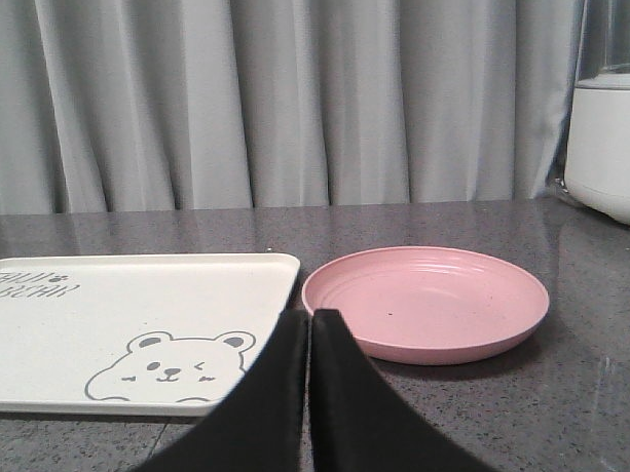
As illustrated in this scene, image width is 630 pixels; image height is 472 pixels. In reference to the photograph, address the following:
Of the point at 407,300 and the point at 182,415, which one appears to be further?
the point at 407,300

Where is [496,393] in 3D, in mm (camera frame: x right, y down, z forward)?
(119, 103, 339)

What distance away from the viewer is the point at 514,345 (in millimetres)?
364

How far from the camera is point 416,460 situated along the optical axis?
0.06m

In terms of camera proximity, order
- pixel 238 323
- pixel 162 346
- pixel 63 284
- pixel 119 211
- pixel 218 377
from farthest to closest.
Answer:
1. pixel 119 211
2. pixel 63 284
3. pixel 238 323
4. pixel 162 346
5. pixel 218 377

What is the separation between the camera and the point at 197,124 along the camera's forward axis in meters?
0.80

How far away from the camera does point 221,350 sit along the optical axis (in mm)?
401

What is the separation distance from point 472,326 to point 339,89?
0.49m

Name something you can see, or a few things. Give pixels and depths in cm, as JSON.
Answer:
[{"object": "white appliance", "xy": [604, 144], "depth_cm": 61.8}]

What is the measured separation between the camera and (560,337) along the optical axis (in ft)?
1.31

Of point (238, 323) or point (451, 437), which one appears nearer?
point (451, 437)

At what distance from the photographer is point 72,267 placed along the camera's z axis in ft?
1.97

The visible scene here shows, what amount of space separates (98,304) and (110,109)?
444 mm

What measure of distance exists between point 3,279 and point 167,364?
0.31 meters

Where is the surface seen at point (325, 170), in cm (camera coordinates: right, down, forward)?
(1.6, -10.5, 81.3)

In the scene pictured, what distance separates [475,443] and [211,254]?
0.36 metres

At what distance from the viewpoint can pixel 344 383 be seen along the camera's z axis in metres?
0.09

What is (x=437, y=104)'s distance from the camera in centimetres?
78.0
